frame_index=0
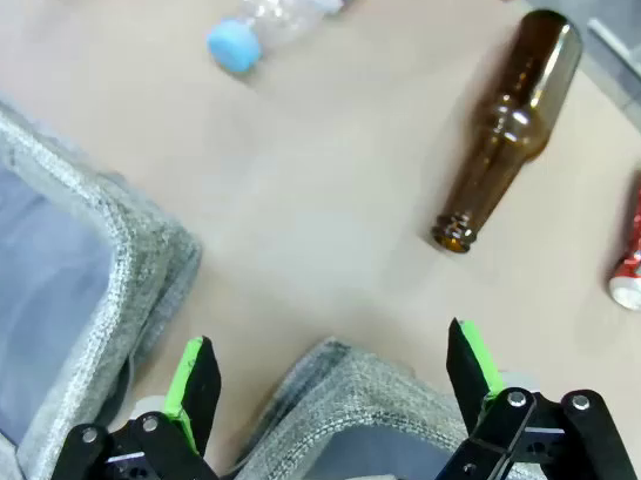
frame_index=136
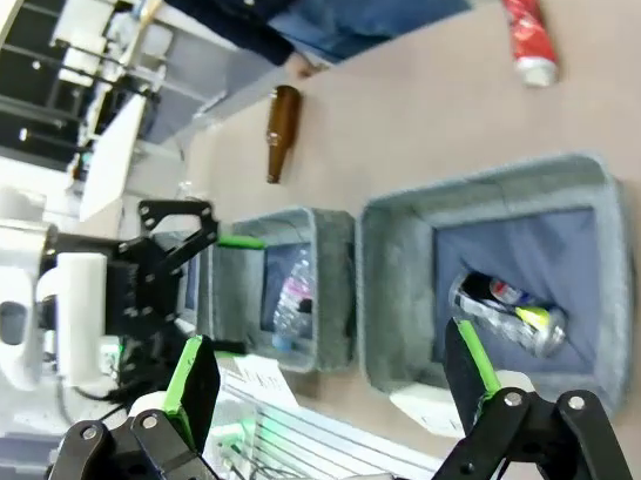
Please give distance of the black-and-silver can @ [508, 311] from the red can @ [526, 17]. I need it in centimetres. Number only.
33.8
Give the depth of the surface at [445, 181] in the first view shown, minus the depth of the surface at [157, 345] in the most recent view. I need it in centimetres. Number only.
-6.2
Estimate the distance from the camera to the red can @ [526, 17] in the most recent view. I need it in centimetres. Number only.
41.6
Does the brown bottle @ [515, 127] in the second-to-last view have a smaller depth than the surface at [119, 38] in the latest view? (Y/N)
Y
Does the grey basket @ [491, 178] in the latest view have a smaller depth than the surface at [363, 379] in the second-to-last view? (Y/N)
N
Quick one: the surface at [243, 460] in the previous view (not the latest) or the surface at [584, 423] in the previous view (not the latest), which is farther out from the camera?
surface at [243, 460] in the previous view (not the latest)
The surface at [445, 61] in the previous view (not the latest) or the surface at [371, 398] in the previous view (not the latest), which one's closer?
surface at [371, 398] in the previous view (not the latest)
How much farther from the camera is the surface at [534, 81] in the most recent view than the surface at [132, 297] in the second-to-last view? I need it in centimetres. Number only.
28.8
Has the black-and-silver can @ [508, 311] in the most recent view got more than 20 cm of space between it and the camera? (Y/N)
Y
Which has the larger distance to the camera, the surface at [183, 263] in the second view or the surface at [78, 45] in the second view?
surface at [78, 45] in the second view
